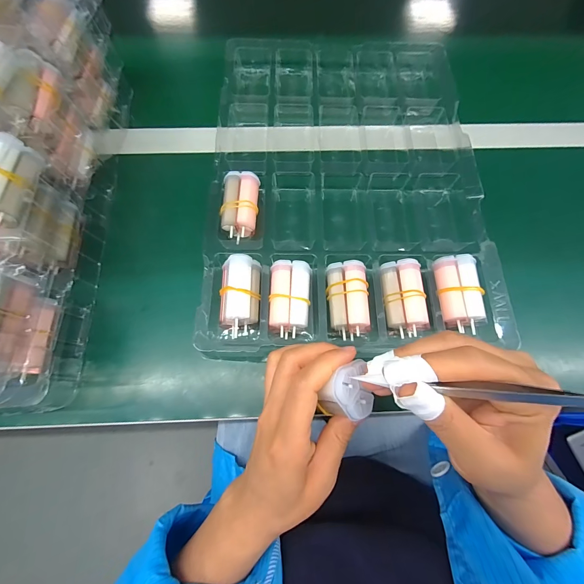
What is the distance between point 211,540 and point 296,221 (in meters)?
0.28

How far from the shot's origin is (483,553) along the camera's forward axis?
0.594 ft

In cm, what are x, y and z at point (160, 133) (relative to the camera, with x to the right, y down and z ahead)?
(-17.4, -21.0, 38.5)

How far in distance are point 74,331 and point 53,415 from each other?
0.233ft

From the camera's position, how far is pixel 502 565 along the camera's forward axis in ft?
0.56

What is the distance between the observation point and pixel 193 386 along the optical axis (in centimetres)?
25.9

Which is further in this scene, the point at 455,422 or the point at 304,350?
the point at 304,350

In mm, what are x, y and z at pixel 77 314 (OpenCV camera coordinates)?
(-198, 21, 269)

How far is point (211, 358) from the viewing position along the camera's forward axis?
10.50 inches

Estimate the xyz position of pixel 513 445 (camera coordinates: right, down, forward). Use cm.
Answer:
(11.7, 8.1, 15.3)

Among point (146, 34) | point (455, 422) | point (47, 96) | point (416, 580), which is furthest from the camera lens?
point (146, 34)

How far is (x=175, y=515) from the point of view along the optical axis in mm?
247

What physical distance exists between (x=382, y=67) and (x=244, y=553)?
533 mm

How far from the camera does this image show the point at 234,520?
202 millimetres

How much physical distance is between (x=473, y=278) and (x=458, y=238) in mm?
64

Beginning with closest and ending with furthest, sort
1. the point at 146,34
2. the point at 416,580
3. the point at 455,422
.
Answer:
1. the point at 455,422
2. the point at 416,580
3. the point at 146,34

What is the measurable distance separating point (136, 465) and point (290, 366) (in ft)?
2.77

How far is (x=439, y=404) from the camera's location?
0.501 ft

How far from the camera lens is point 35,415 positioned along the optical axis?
0.787ft

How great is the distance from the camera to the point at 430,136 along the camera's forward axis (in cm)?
35.5

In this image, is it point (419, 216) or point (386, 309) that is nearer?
point (386, 309)

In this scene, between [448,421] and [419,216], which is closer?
[448,421]
